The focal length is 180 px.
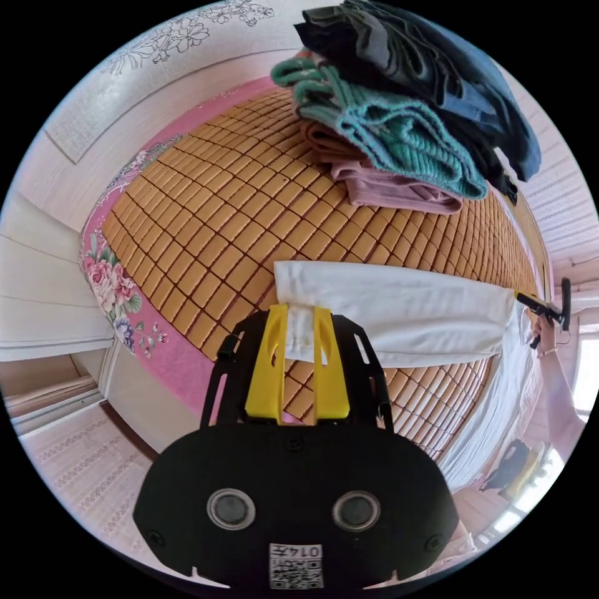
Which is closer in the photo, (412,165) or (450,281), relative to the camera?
(412,165)

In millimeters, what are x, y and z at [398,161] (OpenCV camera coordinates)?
(104, -157, 136)

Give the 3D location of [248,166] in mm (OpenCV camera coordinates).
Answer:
(-75, -193, 193)

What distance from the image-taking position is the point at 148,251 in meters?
0.170

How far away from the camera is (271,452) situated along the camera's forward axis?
4.3cm

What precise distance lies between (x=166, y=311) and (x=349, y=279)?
0.219 m

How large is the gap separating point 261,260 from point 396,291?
17.1 cm

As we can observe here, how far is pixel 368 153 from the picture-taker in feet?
0.406

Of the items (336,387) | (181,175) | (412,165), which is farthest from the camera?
(181,175)

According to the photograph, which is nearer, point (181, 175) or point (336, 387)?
point (336, 387)

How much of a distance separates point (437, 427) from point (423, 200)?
0.391 meters

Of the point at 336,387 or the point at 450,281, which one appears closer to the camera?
the point at 336,387

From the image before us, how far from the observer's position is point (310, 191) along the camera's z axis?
0.665 ft

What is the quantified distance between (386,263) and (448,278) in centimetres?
12.7

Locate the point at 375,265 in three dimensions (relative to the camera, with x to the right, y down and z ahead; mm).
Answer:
(91, -50, 204)

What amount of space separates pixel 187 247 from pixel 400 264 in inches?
10.72

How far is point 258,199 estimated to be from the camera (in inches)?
7.58

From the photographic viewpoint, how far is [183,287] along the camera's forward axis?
176mm

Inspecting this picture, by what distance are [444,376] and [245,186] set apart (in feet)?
1.316

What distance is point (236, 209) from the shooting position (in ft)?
0.617

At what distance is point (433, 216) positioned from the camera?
23.6 cm

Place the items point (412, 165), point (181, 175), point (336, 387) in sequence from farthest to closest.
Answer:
point (181, 175), point (412, 165), point (336, 387)

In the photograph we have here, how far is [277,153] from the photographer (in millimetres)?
199
